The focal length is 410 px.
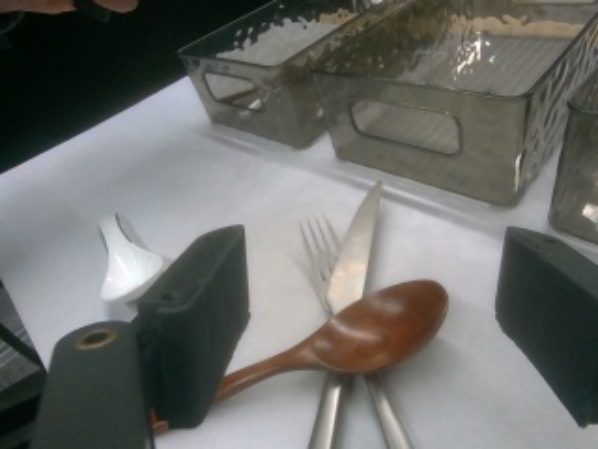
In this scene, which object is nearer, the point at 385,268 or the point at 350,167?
the point at 385,268

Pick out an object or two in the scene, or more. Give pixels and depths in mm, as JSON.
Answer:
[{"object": "brown wooden spoon", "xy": [352, 335], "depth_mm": 182}]

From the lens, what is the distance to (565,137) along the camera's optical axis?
181 mm

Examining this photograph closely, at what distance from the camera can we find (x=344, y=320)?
18.8cm

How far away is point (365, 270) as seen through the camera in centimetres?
22.7

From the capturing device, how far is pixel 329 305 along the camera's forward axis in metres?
0.221

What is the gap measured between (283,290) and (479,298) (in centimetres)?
11.2

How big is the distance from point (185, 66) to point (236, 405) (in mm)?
330

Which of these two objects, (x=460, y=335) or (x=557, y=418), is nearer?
(x=557, y=418)

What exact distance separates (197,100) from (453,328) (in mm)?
417

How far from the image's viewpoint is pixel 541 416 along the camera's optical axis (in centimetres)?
15.8

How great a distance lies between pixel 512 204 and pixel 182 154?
0.307 m

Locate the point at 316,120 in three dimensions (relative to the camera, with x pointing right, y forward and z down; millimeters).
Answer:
(16, 353, -90)

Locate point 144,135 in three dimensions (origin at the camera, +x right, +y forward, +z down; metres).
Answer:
(-0.170, 0.467, -0.099)

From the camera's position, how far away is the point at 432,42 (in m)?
0.398

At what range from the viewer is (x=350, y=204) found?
0.288 metres

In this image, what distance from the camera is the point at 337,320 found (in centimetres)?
18.9

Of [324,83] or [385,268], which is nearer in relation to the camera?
[385,268]
